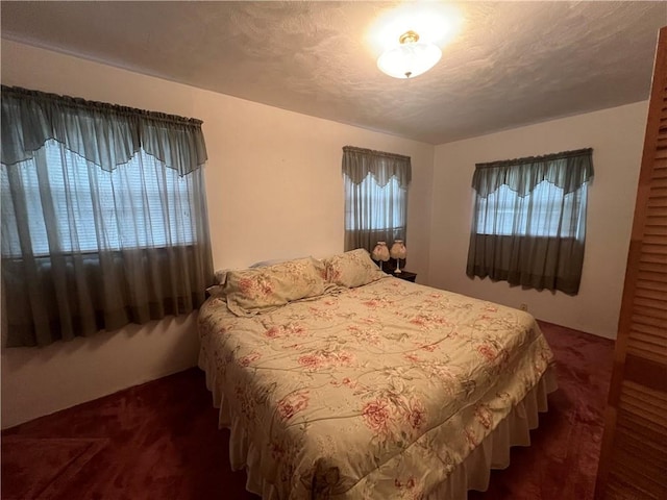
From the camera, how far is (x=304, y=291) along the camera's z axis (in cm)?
218

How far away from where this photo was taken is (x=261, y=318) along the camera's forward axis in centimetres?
179

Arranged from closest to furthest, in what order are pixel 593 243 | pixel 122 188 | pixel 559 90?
1. pixel 122 188
2. pixel 559 90
3. pixel 593 243

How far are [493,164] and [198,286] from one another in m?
3.58

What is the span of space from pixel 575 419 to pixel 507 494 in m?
0.84

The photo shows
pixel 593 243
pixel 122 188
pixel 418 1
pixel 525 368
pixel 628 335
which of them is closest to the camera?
pixel 628 335

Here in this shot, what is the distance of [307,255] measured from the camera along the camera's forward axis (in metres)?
2.88

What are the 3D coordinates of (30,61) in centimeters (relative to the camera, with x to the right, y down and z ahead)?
(-176, -109, 155)

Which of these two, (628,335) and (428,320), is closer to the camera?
(628,335)

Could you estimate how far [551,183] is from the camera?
2.91m

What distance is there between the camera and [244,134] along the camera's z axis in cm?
236

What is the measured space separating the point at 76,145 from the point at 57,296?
949mm

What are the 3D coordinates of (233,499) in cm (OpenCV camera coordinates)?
(-47, 117, 126)

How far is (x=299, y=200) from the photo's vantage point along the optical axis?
2.76 meters

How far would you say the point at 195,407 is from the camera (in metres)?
1.86

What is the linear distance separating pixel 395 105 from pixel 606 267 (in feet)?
8.70

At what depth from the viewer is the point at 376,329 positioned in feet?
5.24

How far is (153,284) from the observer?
201 centimetres

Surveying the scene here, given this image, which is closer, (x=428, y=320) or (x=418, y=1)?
(x=418, y=1)

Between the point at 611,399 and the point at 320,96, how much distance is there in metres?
2.49

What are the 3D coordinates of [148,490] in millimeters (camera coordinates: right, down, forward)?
(-907, 1178, 1312)

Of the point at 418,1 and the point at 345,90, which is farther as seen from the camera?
the point at 345,90

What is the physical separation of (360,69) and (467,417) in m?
2.12
